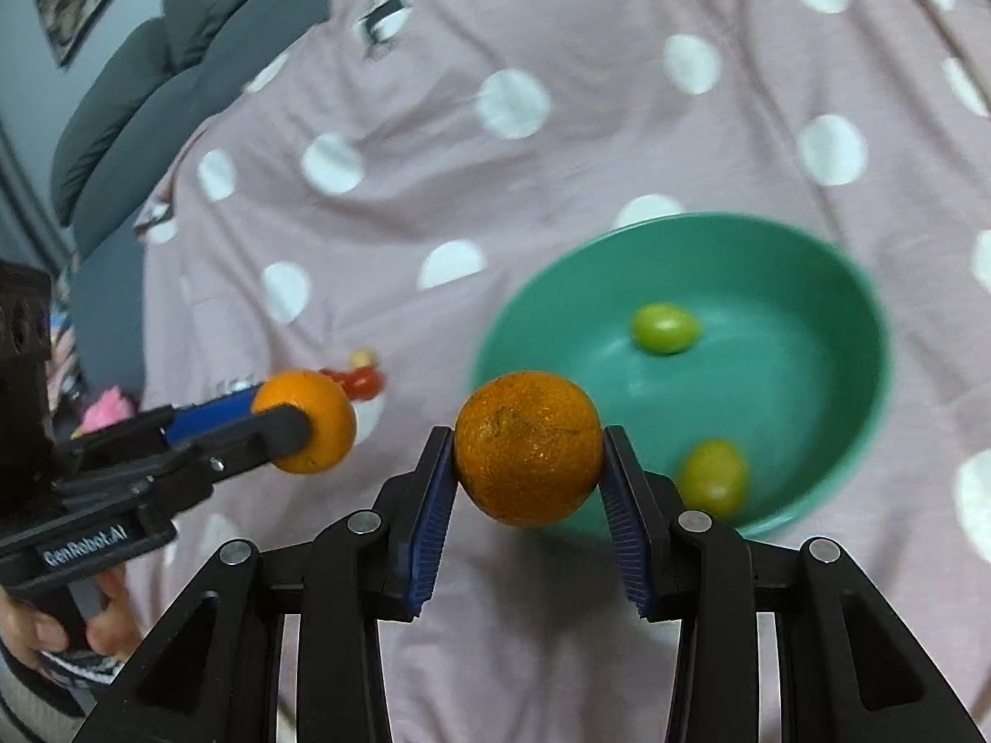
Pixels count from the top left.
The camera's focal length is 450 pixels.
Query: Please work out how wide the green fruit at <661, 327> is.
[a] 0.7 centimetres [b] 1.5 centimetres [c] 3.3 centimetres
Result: c
